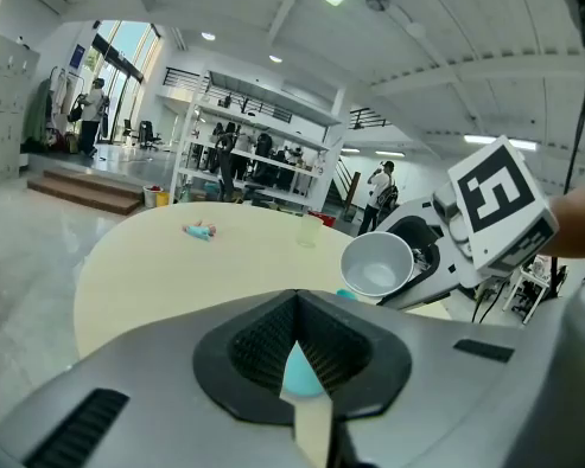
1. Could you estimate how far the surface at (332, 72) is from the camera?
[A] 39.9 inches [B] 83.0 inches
B
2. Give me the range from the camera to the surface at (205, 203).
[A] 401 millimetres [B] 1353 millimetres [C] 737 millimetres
C
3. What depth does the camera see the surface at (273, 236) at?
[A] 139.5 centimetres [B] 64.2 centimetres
B
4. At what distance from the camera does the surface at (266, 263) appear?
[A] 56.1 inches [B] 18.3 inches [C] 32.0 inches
B
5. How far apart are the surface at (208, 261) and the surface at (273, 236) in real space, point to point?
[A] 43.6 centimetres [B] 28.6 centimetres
B
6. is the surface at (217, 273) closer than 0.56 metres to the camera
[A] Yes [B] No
A
